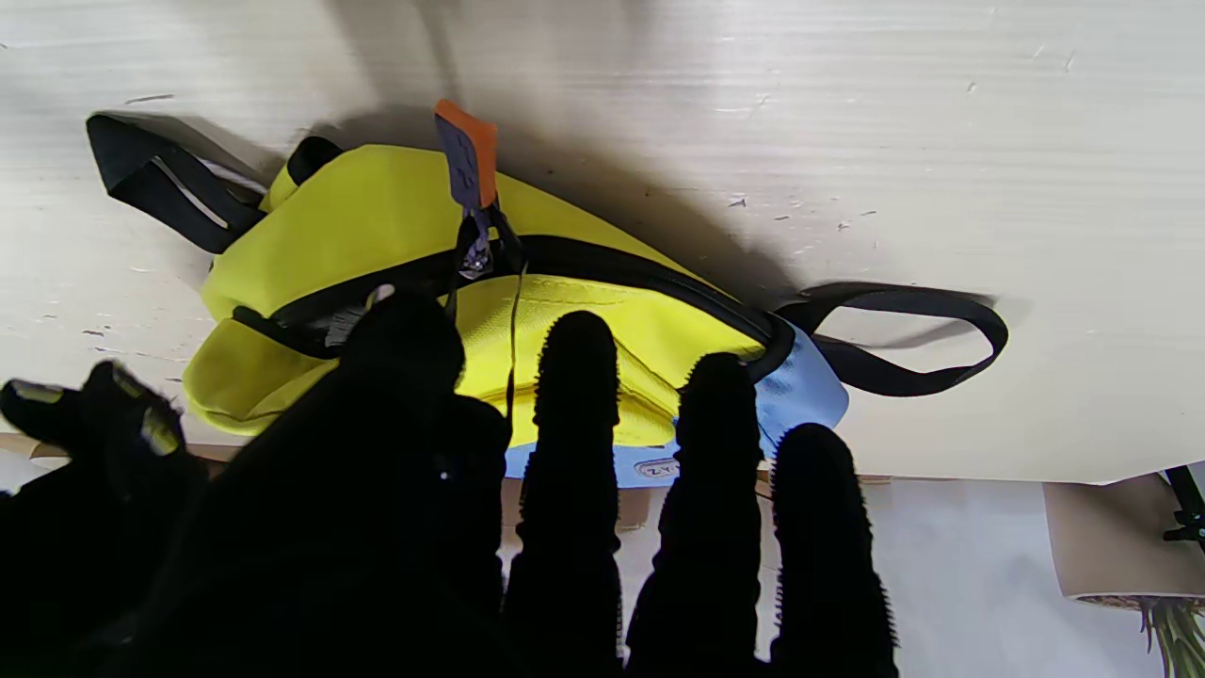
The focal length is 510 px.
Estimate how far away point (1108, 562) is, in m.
0.627
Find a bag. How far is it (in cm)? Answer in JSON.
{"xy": [349, 229], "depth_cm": 18.9}
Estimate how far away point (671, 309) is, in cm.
20.6
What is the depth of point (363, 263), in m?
0.188
